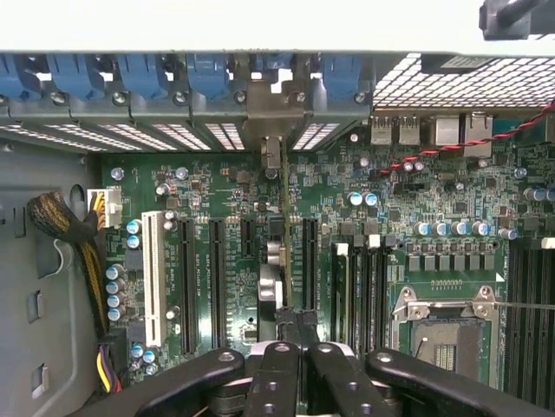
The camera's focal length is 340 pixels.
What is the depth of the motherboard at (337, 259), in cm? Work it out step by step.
Actual size ≈ 27.6 cm
Endpoints: (108, 264), (508, 256)
Size in the image = √((508 - 108)² + (264 - 256)²) = 400 px
Distance = focal length · actual size / size in the image = 340 · 27.6 / 400 = 23.5 cm
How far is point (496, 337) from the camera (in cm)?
23.9
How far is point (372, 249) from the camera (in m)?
0.22
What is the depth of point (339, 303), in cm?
22.3
